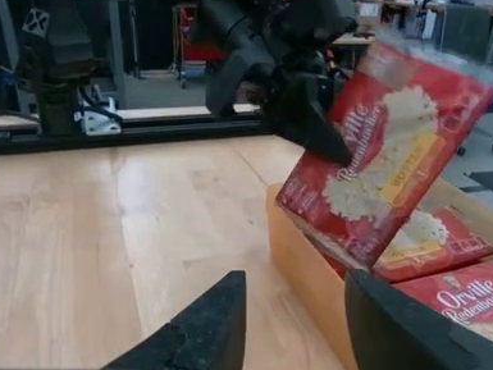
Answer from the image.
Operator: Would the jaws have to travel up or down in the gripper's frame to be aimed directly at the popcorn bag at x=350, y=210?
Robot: down
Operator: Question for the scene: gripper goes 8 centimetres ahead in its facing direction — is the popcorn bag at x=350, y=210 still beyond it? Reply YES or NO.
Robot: YES
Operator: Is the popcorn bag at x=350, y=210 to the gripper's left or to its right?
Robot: right
